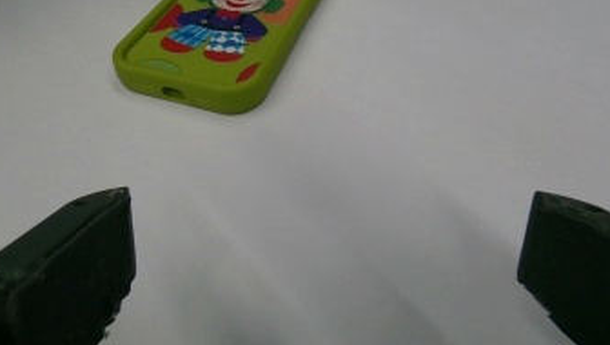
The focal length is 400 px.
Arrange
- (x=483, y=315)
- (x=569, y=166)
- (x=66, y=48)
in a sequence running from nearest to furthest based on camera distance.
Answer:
(x=483, y=315) < (x=569, y=166) < (x=66, y=48)

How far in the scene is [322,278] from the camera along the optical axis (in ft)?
0.43

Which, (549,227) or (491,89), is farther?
(491,89)

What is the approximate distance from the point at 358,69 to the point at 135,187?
11.5 centimetres

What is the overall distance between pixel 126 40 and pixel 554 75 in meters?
0.20

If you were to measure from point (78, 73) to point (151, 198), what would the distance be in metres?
0.09

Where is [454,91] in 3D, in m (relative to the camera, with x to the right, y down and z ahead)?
(0.068, -0.037, 0.183)

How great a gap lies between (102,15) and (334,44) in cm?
13.7

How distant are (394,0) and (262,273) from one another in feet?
0.58

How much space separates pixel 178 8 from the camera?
20.6cm

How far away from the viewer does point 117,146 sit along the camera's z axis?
0.16m

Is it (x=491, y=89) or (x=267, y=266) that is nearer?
(x=267, y=266)

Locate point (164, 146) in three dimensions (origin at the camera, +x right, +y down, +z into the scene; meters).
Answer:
(-0.060, -0.011, 0.164)

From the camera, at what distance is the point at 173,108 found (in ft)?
0.58

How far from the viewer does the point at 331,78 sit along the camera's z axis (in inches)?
7.42

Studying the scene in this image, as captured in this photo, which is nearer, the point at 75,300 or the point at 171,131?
the point at 75,300

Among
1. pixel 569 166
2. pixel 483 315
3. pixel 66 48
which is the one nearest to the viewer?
pixel 483 315

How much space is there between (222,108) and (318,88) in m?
0.05

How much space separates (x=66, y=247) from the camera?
0.206 ft

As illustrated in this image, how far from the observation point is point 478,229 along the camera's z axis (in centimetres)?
14.1

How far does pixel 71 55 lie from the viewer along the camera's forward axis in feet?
0.66

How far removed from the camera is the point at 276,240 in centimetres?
13.8

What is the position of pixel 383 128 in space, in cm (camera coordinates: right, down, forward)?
(3.3, -1.9, 16.9)
